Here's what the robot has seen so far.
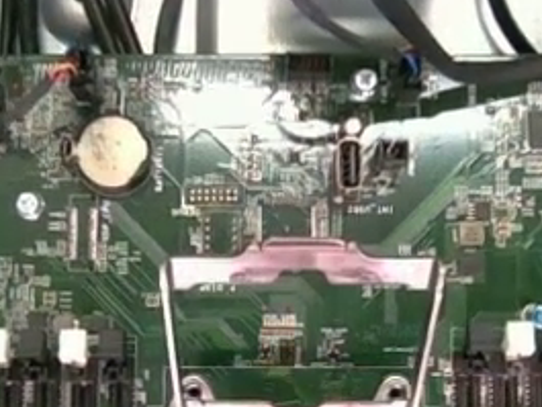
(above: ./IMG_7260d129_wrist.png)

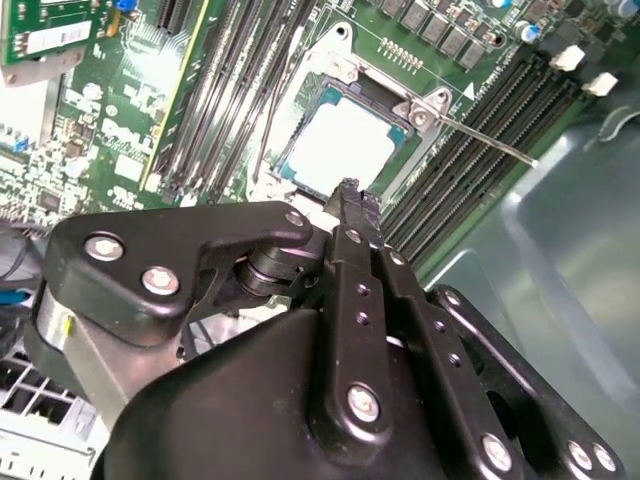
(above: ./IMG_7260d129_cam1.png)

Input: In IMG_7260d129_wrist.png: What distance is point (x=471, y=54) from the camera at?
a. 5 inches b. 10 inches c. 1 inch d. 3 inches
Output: b
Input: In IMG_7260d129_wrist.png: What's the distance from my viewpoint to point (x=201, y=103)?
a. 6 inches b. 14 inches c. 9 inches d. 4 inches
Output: c
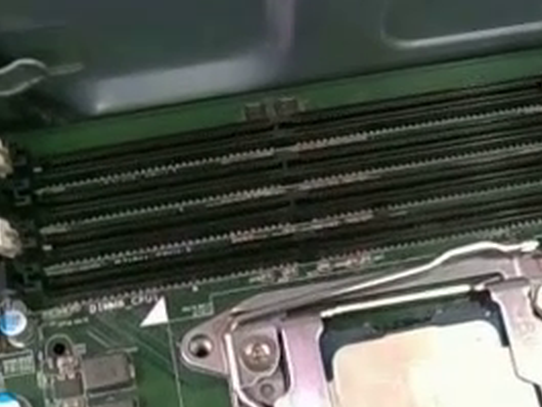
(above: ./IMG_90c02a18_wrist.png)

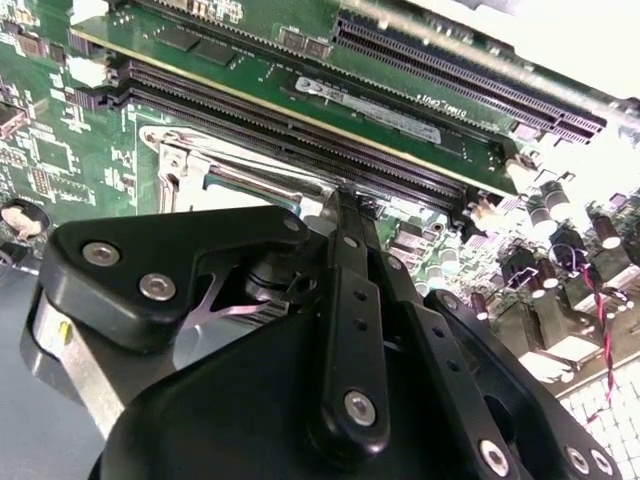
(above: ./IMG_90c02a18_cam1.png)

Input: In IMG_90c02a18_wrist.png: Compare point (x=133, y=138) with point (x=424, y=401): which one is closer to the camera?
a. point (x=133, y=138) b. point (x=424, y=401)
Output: b
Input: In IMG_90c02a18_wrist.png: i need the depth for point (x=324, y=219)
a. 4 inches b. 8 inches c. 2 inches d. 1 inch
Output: b
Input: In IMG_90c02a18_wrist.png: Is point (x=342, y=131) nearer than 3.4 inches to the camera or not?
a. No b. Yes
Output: a
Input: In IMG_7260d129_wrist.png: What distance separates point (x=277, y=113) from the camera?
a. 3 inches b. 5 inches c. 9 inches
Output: c
